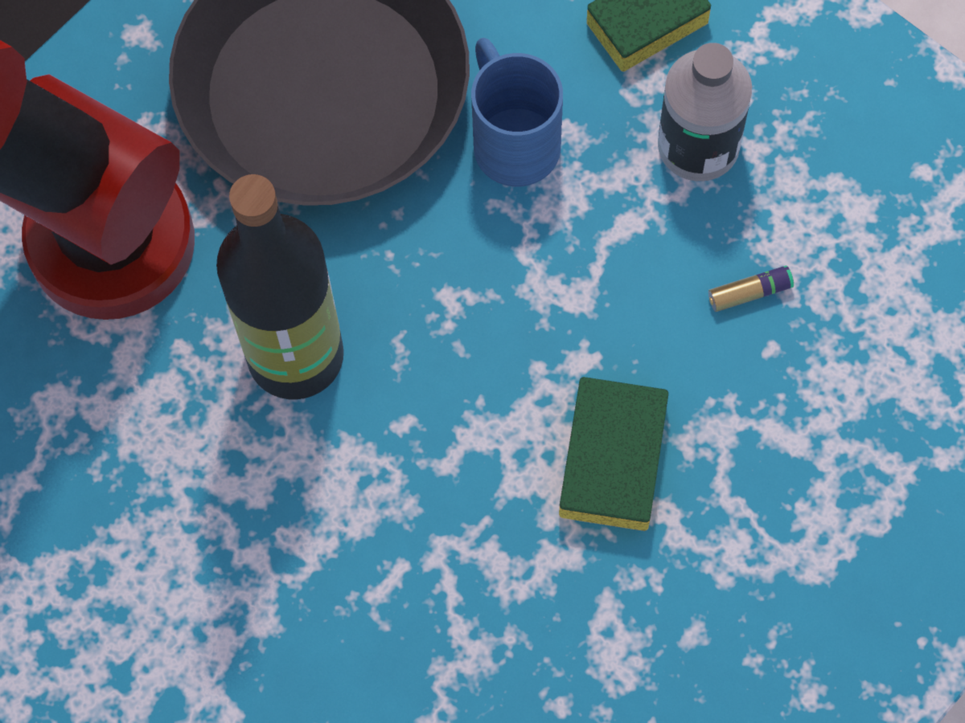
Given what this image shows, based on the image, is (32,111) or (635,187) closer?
(32,111)

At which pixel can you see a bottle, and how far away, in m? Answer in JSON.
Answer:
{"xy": [704, 113], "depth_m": 1.693}

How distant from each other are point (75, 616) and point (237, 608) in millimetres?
121

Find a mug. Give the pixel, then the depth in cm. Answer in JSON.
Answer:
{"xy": [515, 108], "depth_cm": 181.1}

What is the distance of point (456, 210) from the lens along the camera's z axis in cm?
178.7

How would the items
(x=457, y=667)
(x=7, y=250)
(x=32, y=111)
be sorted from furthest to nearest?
1. (x=7, y=250)
2. (x=457, y=667)
3. (x=32, y=111)

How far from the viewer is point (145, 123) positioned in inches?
71.54

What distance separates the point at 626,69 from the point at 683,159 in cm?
10.8

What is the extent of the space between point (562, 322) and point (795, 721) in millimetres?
357

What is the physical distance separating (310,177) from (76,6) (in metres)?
0.549

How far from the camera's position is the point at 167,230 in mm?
1746

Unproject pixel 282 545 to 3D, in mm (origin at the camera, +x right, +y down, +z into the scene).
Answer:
(-151, 139, 1694)

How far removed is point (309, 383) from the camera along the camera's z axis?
5.601 feet

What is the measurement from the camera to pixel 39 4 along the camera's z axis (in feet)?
7.113

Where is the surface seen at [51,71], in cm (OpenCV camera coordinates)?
(-35.3, -23.8, 183.5)

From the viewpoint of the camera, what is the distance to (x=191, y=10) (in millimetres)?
1801

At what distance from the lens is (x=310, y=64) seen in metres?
1.829

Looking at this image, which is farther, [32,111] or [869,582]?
[869,582]

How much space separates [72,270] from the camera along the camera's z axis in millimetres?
1736
